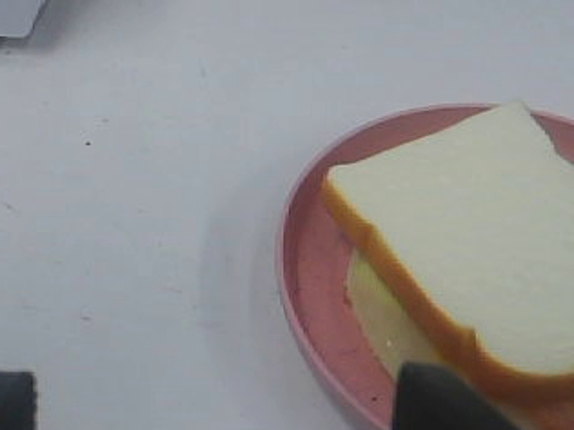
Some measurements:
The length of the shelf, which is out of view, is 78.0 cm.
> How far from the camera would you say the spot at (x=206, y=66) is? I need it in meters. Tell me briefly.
Maybe 0.532 meters.
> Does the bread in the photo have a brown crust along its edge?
Yes, the bread has a brown crust along its edge.
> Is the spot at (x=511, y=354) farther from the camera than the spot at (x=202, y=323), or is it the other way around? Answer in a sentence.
I think the spot at (x=202, y=323).
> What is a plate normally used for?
A plate is normally used for holding and serving food.
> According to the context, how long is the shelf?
78.0 cm
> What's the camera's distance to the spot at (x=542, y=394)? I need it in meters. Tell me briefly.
Around 0.347 meters.
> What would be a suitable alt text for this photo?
A slice of white bread rests on a round pink dish on a pale, speckled surface.
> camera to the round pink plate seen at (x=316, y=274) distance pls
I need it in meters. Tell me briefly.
Depth: 0.420 meters.
